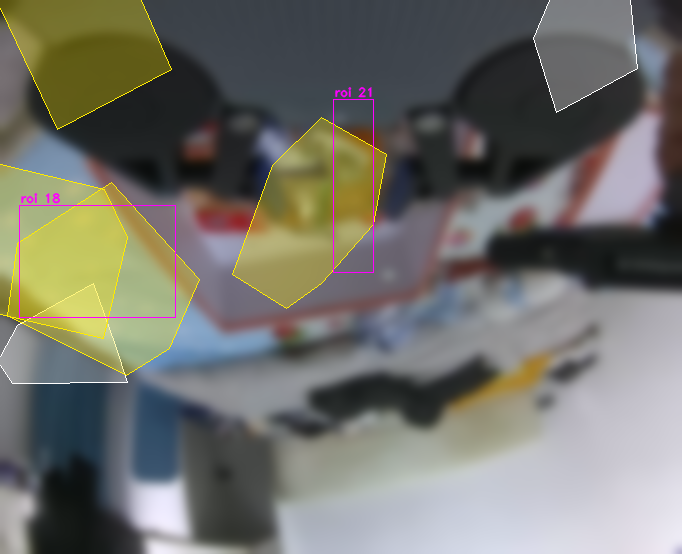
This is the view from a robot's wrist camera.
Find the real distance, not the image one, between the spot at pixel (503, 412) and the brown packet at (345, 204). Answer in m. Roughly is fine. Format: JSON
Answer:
{"result_m": 2.0}
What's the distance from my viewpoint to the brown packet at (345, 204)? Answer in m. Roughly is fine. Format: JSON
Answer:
{"result_m": 0.4}
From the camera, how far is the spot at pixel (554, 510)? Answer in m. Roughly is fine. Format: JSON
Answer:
{"result_m": 1.4}
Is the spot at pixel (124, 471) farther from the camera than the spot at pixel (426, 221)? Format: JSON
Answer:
{"result": true}
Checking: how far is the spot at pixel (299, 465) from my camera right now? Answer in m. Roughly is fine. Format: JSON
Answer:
{"result_m": 1.8}
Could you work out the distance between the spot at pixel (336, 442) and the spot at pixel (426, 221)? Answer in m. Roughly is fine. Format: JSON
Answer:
{"result_m": 1.8}
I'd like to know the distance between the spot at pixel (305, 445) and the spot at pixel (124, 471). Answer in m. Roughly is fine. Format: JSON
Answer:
{"result_m": 1.3}
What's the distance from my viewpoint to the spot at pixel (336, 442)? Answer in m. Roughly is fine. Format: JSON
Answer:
{"result_m": 1.8}
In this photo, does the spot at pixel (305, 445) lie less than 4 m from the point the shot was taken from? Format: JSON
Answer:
{"result": true}
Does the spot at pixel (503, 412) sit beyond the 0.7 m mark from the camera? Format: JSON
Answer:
{"result": true}
